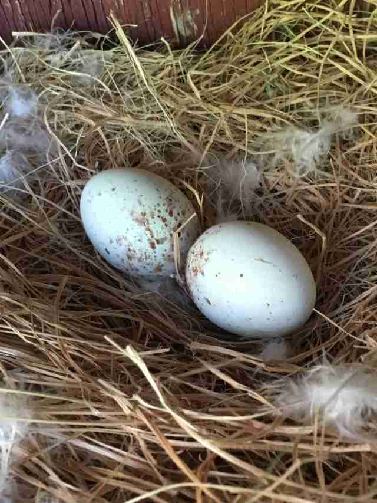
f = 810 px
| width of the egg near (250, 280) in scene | 0.04 meters |
